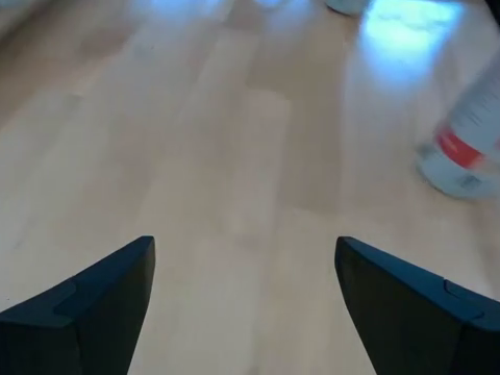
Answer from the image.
1. how far do the fingers have to go forward to get to the canned beverage at column 488, row 135
(a) 218 mm (b) 112 mm (c) 30 mm (d) 58 mm
b
2. up or down, end-effector frame, gripper line to the canned beverage at column 488, row 135, how far
A rough figure will do.
Up 17 mm
3. Where is the canned beverage at column 488, row 135 left-right relative to the gripper fingers, and how far?
(a) left 162 mm (b) right 162 mm
b
